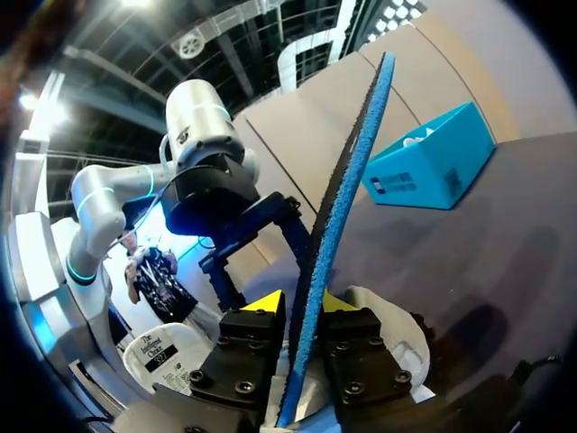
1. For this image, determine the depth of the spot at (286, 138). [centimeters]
156.1 cm.
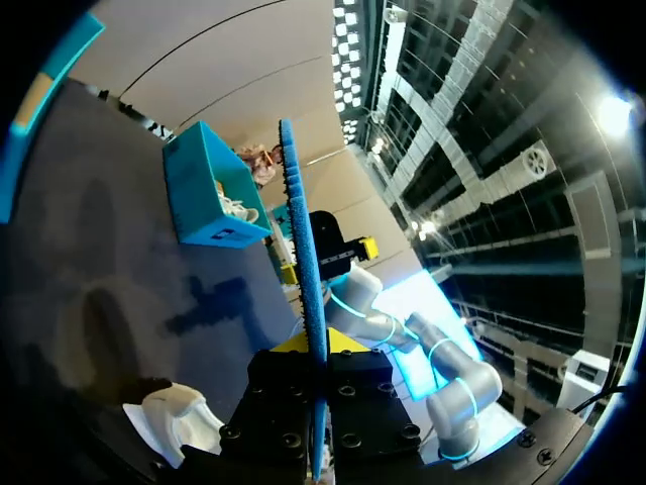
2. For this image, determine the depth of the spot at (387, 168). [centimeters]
688.9 cm.
